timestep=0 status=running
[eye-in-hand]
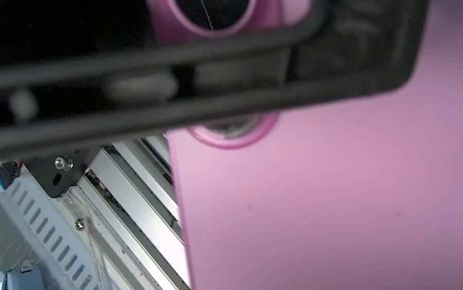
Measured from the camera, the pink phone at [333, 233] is 6.7 cm away.
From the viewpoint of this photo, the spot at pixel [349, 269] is 6.8 cm away.
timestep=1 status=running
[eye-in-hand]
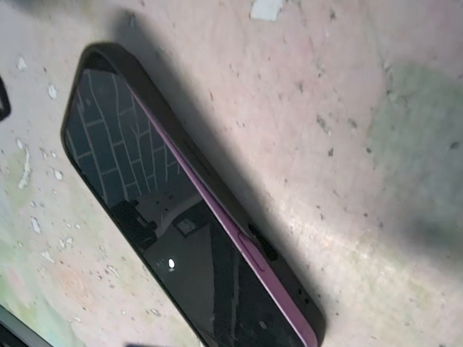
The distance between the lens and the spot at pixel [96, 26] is 15.5 cm.
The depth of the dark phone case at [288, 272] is 13.2 cm.
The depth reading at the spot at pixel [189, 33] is 13.1 cm.
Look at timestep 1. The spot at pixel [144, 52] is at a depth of 14.5 cm.
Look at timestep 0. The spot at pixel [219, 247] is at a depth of 7.4 cm.
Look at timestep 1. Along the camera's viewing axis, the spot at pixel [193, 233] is 14.2 cm out.
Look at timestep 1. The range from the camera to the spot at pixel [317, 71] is 10.8 cm.
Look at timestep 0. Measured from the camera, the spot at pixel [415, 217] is 6.2 cm away.
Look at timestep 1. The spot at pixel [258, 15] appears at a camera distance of 11.4 cm.
